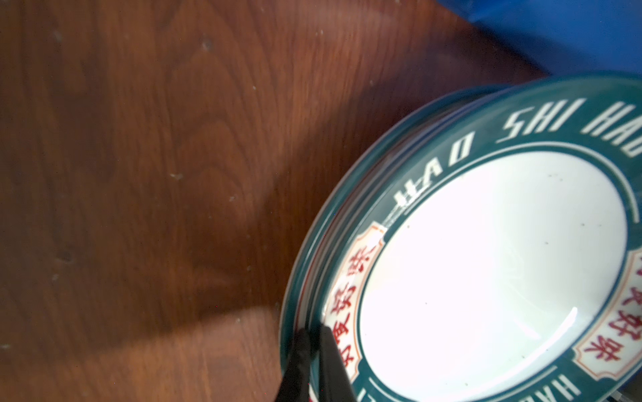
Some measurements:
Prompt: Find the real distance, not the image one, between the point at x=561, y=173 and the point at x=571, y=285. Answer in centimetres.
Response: 7 centimeters

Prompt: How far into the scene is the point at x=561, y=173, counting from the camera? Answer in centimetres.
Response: 10 centimeters

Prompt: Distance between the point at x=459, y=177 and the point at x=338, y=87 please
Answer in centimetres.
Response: 6 centimeters

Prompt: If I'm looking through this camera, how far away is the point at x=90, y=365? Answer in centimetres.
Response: 9 centimeters

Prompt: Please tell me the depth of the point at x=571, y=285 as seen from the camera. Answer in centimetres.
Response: 13 centimeters

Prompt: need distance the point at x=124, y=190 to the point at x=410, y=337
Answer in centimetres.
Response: 14 centimeters

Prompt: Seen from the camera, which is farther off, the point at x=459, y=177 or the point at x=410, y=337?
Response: the point at x=410, y=337

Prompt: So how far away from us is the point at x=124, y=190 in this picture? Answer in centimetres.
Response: 8 centimeters

